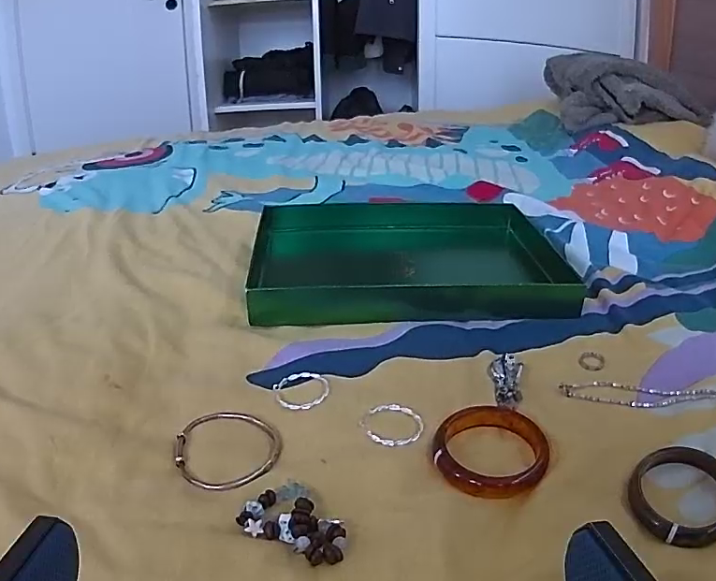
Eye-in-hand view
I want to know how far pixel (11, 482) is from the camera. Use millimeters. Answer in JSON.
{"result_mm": 304}
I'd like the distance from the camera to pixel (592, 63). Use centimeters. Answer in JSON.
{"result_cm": 104.0}
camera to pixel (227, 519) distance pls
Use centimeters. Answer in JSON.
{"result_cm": 30.2}
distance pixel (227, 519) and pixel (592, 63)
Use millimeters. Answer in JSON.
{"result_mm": 1097}
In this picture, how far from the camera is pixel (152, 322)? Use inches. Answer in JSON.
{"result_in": 19.4}
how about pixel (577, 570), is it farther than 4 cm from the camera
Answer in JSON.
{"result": true}
